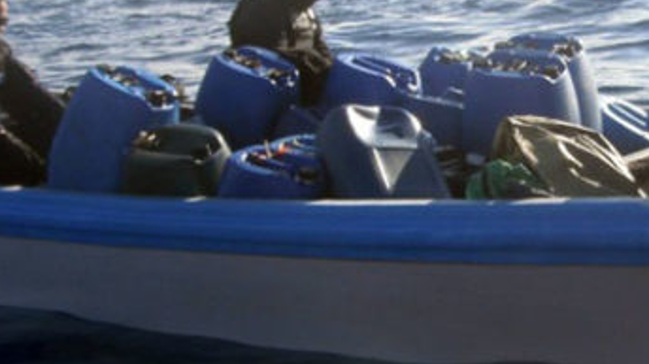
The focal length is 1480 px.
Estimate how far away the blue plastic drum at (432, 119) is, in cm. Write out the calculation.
Edges: (399, 105), (462, 105)
True size ~ 27.3 cm
Size in the image = 462 - 399 = 63 px
Depth = focal length * true size / size in the image = 1480 * 27.3 / 63 = 641.3 cm
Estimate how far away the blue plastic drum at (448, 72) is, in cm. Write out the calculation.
Edges: (418, 67), (470, 67)
True size ~ 24.3 cm
Size in the image = 470 - 418 = 52 px
Depth = focal length * true size / size in the image = 1480 * 24.3 / 52 = 691.6 cm
